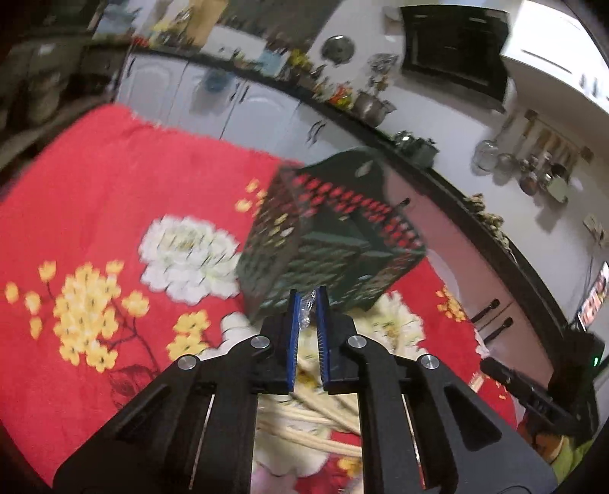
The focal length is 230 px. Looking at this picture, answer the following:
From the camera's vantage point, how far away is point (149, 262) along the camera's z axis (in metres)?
0.182

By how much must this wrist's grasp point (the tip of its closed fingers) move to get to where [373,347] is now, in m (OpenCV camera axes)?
(0.024, 0.002, -0.057)

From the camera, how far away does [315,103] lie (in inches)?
48.84

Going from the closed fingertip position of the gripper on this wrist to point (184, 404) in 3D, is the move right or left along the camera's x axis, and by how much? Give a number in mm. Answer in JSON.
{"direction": "left", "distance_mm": 33}

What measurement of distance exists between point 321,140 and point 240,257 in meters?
1.071

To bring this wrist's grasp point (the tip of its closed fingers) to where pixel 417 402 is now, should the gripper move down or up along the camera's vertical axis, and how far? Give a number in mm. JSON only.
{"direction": "down", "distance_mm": 17}

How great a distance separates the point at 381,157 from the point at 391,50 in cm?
164.6

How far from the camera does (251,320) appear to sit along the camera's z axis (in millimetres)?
196

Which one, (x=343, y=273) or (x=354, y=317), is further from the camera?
(x=354, y=317)

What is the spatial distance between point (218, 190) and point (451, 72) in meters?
1.456

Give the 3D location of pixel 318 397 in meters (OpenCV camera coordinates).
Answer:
(0.012, 0.131, 0.166)

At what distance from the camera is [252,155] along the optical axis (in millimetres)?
474

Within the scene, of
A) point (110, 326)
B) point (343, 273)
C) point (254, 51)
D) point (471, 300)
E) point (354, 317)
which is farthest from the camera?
point (254, 51)

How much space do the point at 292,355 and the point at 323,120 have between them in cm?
127.4

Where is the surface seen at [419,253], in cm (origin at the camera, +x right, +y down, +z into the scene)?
(12.8, 1.3, 23.9)

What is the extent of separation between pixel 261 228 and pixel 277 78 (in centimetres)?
203.8

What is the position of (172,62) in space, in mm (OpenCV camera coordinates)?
(-807, -1098, 940)

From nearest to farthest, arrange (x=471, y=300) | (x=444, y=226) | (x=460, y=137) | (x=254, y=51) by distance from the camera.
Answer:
(x=471, y=300), (x=444, y=226), (x=460, y=137), (x=254, y=51)

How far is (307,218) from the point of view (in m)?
0.144

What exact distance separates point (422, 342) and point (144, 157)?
1.640 feet

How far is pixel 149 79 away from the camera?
954 millimetres

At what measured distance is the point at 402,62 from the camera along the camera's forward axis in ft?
3.991

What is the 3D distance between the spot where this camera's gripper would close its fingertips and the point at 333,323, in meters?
0.042

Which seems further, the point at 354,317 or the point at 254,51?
the point at 254,51

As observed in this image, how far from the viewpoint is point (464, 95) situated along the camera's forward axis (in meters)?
0.933

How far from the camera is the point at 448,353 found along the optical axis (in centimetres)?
29.6

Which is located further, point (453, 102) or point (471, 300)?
point (453, 102)
